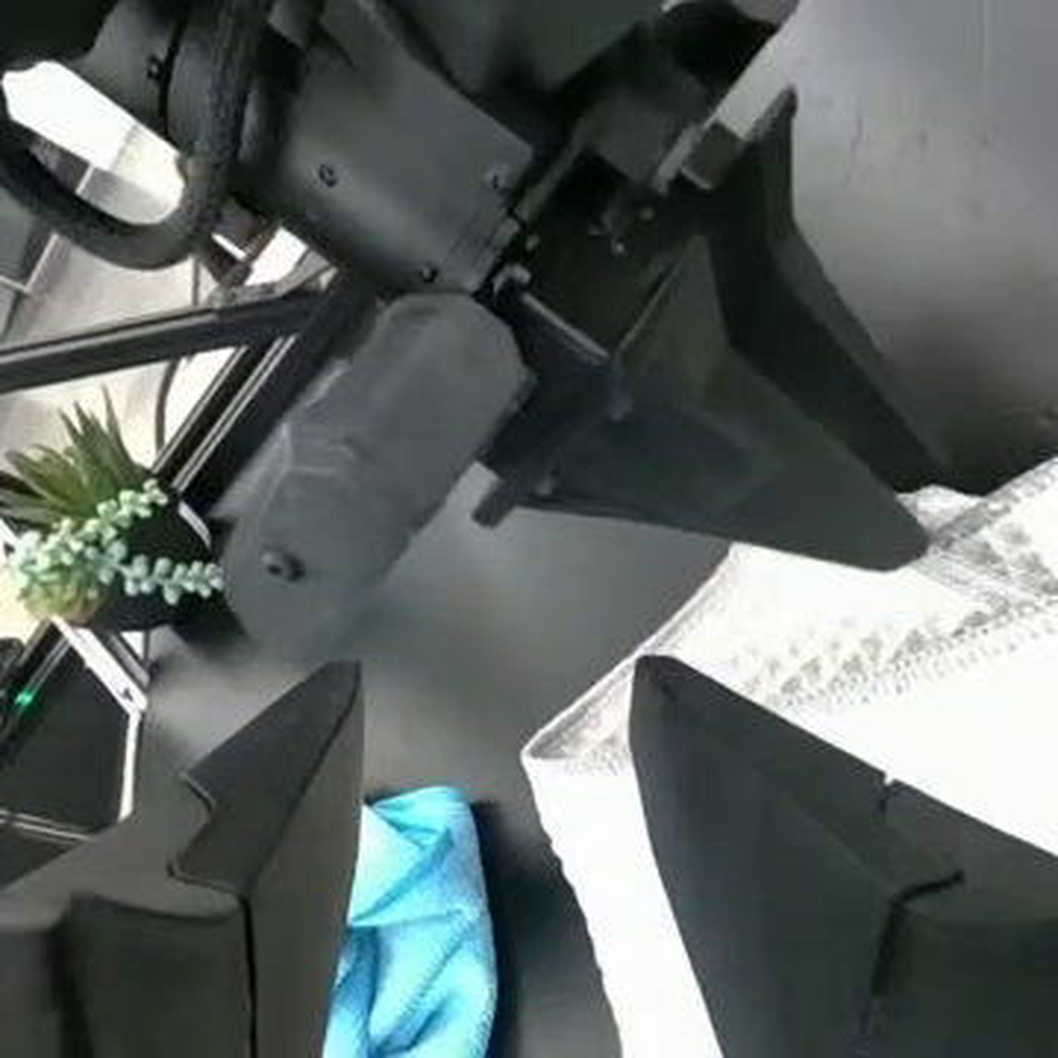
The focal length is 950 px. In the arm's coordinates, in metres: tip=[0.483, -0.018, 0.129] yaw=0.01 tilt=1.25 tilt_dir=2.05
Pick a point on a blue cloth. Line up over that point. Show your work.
Blue cloth: at (415, 980)
Spot straight below the gripper: (1041, 896)
Offset right in the picture ≈ -0.155 m
Offset up in the picture ≈ 0.009 m (measured in the arm's xy plane; from this camera angle, the point appears below the landing spot)
Picture right, in the arm's axes = (cos(yaw), sin(yaw)) = (cos(0.01), sin(0.01)) = (1.000, 0.010)
Picture up, in the arm's axes = (-sin(yaw), cos(yaw)) = (-0.010, 1.000)
Move = offset right × picture right + offset up × picture up = -0.155 × (1.000, 0.010) + 0.009 × (-0.010, 1.000) = (-0.155, 0.007) m
New position = tip + move = (0.483, -0.018) + (-0.155, 0.007) = (0.328, -0.011) m
Distance to move = √((-0.155)² + 0.007²) = 0.155 m
Lined up before the move (within 0.02 m)? 0.155 ≥ 0.02, so no
